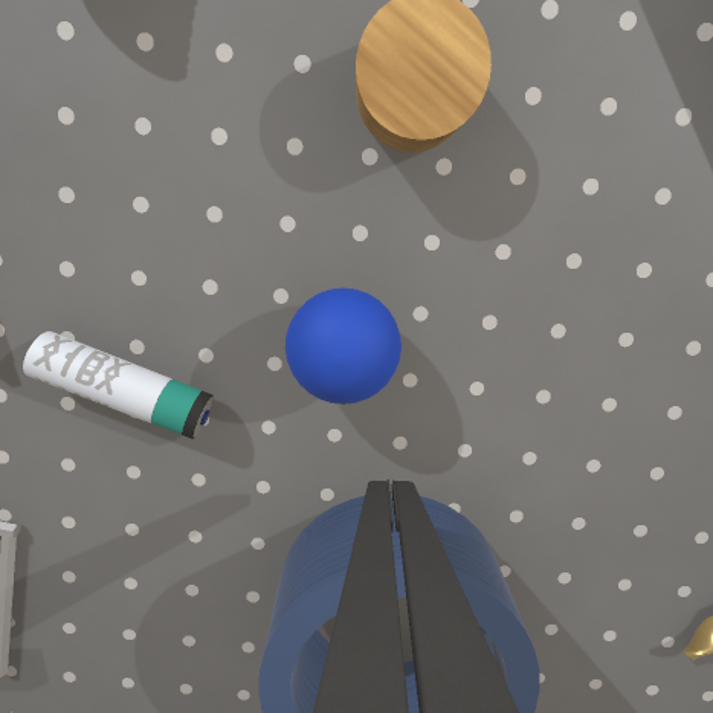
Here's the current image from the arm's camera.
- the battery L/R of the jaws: left
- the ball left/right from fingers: left by 1.5 cm
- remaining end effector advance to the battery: 2.8 cm
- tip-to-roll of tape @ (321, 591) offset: left by 2.2 cm, down by 3.7 cm, back by 0.4 cm
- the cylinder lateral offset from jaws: right by 0.8 cm
